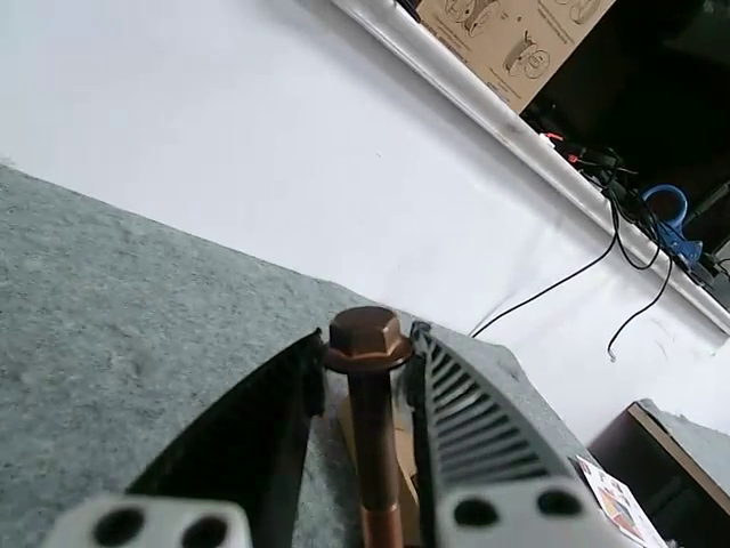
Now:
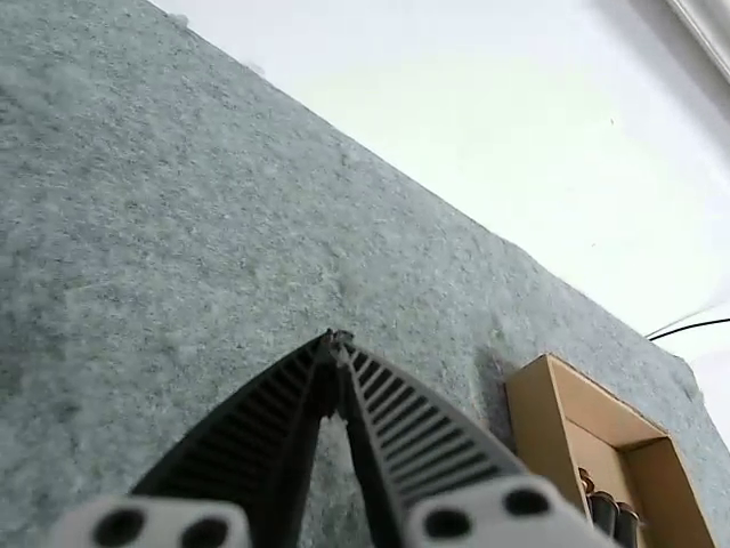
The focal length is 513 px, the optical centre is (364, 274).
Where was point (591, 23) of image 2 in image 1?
[333, 75]
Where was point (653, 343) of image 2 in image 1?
[475, 338]
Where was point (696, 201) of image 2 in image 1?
[468, 210]
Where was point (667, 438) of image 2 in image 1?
hidden
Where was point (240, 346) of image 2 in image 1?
[10, 463]
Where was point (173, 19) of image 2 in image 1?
out of view
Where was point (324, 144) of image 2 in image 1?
[100, 225]
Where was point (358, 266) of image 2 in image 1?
[156, 341]
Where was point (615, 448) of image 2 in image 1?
hidden
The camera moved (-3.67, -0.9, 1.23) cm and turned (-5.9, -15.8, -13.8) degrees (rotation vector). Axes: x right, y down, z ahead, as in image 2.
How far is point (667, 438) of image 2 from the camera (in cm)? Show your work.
Same point in image 1: hidden, so can't triangulate
Estimated depth ~ 41.0 cm
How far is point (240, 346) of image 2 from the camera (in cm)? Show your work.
Same point in image 1: (10, 463)
Lens distortion: small
Without the rotation = (10, 463) rotated by (5.9, 15.8, 13.8) degrees = (171, 324)
Parallax in x = 171 - 240 = -69 px
Pixels from centre = 171 - 364 = -193 px
Depth = (focal length * move right - pixels from centre * move ahead) / parallax = (513 * (-3.67) - (-193) * 1.23) / (-69) = (-1882.71 - (-237.39)) / (-69) = -1645.32 / (-69) = 23.8 cm
